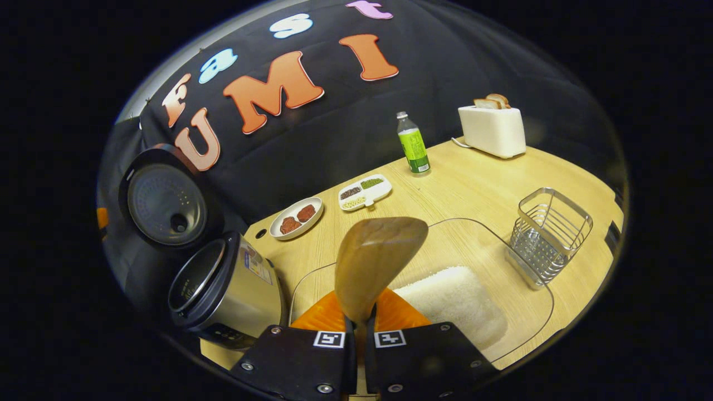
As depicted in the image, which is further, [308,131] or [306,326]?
[308,131]

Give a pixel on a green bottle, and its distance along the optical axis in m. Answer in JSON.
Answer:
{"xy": [412, 145], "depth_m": 0.432}

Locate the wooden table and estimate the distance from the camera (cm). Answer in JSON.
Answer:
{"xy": [473, 183], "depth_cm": 35.4}

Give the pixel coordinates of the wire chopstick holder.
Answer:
[549,233]

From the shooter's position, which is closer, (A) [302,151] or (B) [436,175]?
(B) [436,175]

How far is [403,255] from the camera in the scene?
2.81 inches

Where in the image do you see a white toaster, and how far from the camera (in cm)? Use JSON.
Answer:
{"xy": [493, 130], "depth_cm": 33.4}

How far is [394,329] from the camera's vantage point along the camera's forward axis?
75 mm

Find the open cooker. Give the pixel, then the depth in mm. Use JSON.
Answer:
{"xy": [223, 289], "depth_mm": 145}

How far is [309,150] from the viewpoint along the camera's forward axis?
65.3cm

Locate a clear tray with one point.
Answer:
(523, 328)

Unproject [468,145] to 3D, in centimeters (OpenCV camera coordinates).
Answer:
(38.9, -23.5, 51.1)

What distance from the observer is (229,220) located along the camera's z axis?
735mm

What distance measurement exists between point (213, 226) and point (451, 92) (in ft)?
3.188

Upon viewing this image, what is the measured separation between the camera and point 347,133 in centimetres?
63.5

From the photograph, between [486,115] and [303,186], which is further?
[303,186]

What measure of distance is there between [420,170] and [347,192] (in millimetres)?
241

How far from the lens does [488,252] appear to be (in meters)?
0.204

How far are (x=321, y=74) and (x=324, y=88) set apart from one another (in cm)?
7.7

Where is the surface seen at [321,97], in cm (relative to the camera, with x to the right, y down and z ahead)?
(-13.7, -45.1, 54.3)

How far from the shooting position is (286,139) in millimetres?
612

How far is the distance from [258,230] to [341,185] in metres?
0.416

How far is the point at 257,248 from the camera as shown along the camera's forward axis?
53.3cm
